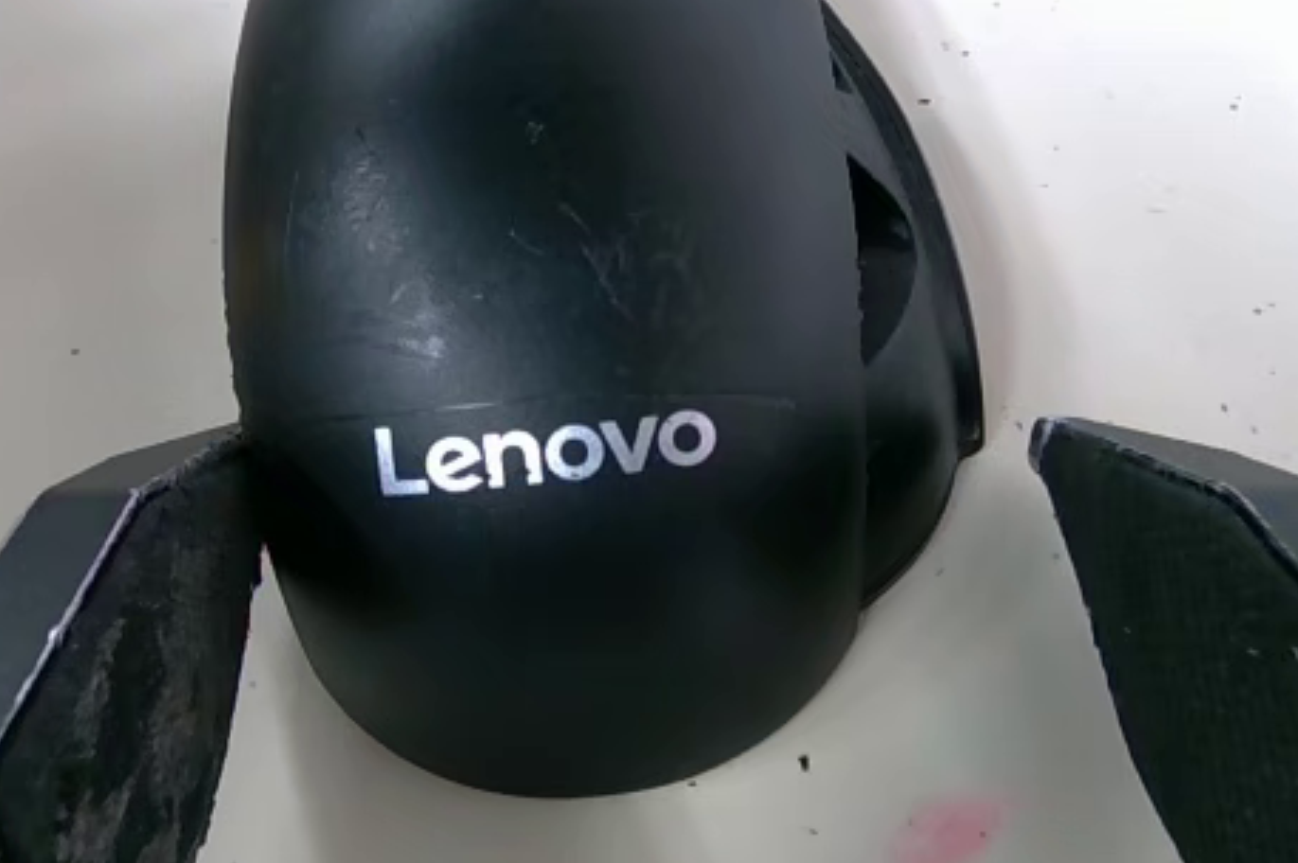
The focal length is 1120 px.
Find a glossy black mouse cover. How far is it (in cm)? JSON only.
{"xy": [563, 166], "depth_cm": 9.3}
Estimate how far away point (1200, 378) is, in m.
0.11
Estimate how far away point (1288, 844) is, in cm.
6.8
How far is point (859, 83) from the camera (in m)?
0.12
